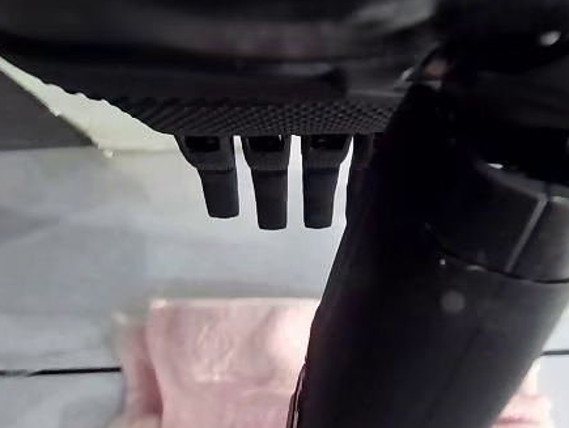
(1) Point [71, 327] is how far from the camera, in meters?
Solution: Looking through the camera, point [71, 327] is about 0.439 m away.
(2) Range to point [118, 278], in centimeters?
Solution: The estimated depth of point [118, 278] from the camera is 44.6 cm.
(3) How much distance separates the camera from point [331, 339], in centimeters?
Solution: Point [331, 339] lies at roughly 6.4 cm from the camera.
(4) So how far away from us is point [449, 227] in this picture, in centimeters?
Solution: The range from the camera to point [449, 227] is 4.9 cm.
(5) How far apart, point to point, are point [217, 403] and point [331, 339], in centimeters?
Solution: Taking depth into account, point [217, 403] and point [331, 339] are 31.0 cm apart.
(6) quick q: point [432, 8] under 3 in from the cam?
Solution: Yes
